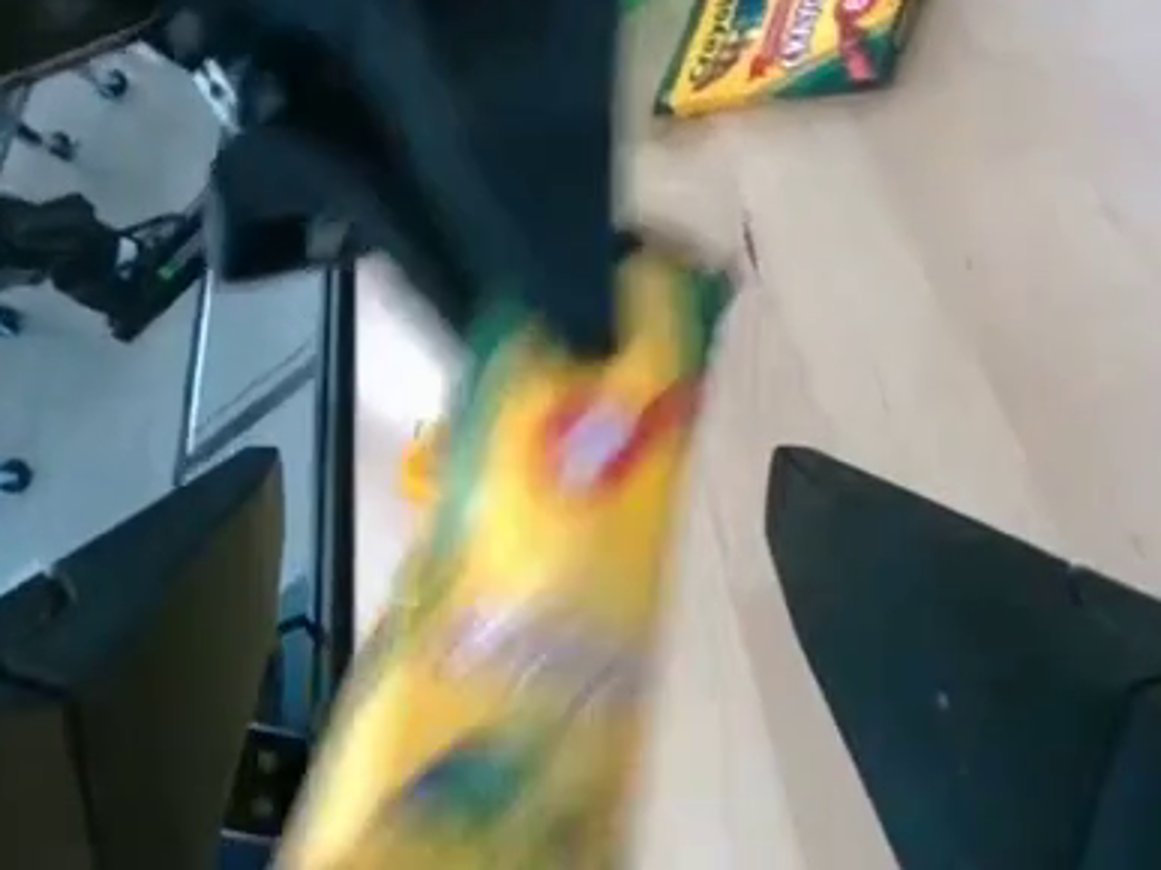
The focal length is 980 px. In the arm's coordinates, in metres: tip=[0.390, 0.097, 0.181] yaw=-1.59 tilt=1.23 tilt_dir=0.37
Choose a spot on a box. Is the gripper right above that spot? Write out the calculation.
Box: at (511, 601)
Spot straight below the gripper: (1142, 806)
Error right in the picture ≈ -0.017 m
Error up in the picture ≈ -0.003 m
Picture right, in the arm's axes = (cos(yaw), sin(yaw)) = (cos(-1.59), sin(-1.59)) = (-0.019, -1.000)
Picture up, in the arm's axes = (-sin(yaw), cos(yaw)) = (1.000, -0.019)
Move = error right × picture right + error up × picture up = -0.017 × (-0.019, -1.000) + (-0.003) × (1.000, -0.019) = (-0.003, 0.017) m
Target = tip + move = (0.390, 0.097) + (-0.003, 0.017) = (0.387, 0.114) m
Length of the move = √((-0.003)² + 0.017²) = 0.017 m
Lined up (within 0.02 m)? 0.017 < 0.02, so yes
